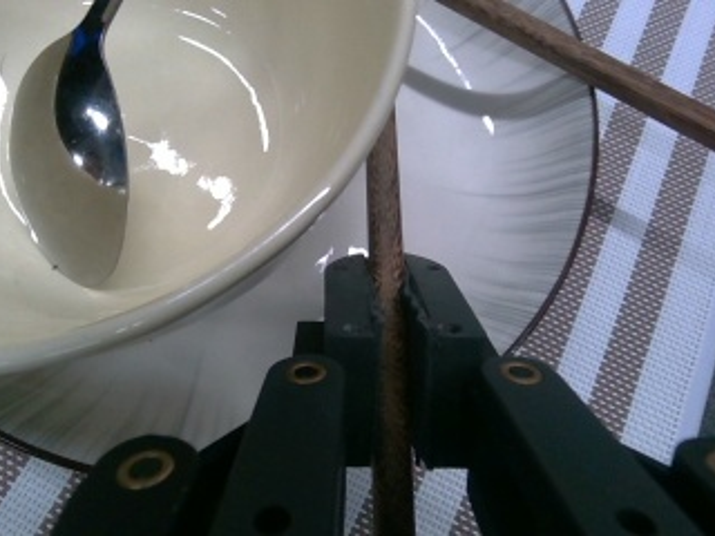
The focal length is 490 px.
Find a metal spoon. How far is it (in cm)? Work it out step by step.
Location: (68, 137)
Edges: (68, 36), (68, 275)
Size in pixels = 275 - 36 = 239 px
Real size ≈ 5.0 cm
Depth = focal length · real size / size in pixels = 490 · 5.0 / 239 = 10.3 cm
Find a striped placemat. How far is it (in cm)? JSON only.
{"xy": [626, 336], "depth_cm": 14.0}
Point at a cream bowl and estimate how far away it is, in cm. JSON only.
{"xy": [258, 81], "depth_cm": 13.7}
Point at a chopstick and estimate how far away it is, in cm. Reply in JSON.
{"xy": [666, 106], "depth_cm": 9.1}
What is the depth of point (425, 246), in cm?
13.0
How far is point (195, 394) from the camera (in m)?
0.115
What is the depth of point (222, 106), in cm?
13.8
